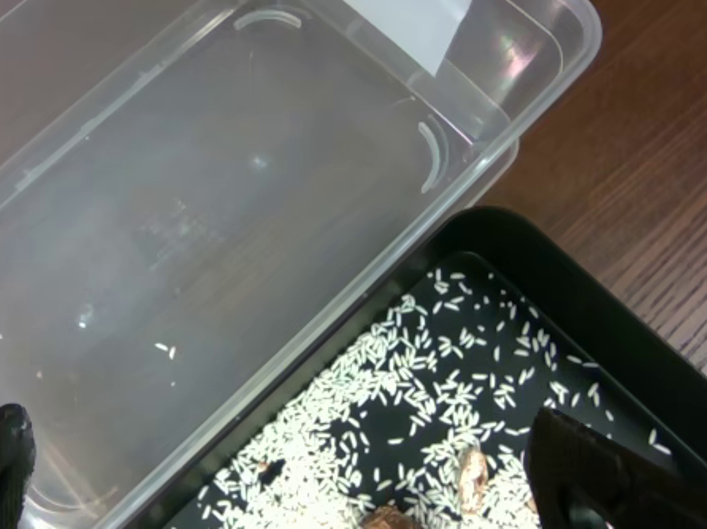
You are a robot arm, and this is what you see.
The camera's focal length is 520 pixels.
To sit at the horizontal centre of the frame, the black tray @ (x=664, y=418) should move left.
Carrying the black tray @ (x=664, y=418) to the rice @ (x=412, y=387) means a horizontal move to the left in the frame.
